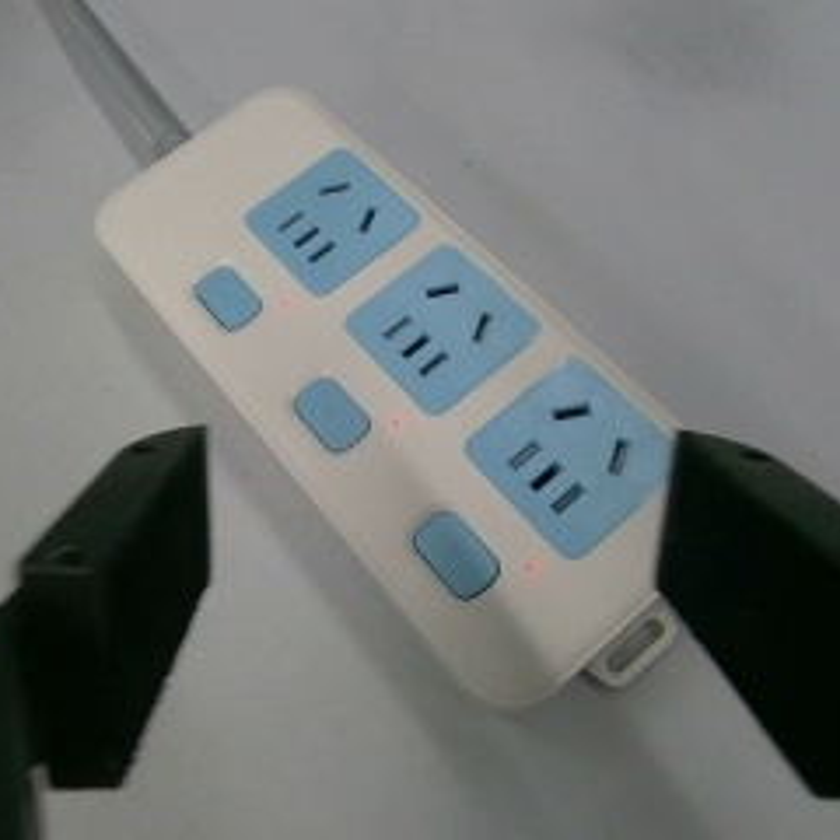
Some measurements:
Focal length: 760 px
Whats the length of the power strip
Tell me briefly.
Approximately 17.4 centimeters.
How wide does the power strip measure? Tell me briefly.
Somewhere near 6.8 centimeters.
camera to the power strip distance pls
Tell me briefly.
It's about 16.5 centimeters away.
